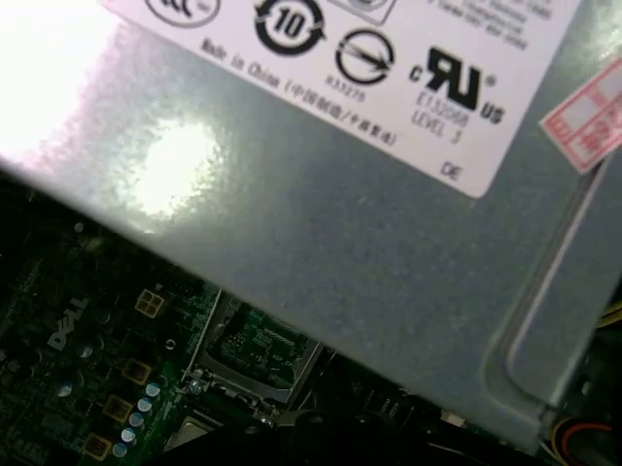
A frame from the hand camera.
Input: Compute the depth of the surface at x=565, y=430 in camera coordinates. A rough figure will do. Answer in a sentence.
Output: The surface at x=565, y=430 has a depth from the camera of 0.15m.
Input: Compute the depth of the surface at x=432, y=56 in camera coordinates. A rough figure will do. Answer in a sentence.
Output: The surface at x=432, y=56 has a depth from the camera of 0.04m.
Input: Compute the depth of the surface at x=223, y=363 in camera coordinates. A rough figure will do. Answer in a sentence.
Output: The surface at x=223, y=363 has a depth from the camera of 0.17m.
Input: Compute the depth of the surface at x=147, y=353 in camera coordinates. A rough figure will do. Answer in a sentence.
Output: The surface at x=147, y=353 has a depth from the camera of 0.17m.
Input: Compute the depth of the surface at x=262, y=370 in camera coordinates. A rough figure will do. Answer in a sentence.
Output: The surface at x=262, y=370 has a depth from the camera of 0.17m.
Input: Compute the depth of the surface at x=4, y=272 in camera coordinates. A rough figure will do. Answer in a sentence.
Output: The surface at x=4, y=272 has a depth from the camera of 0.17m.
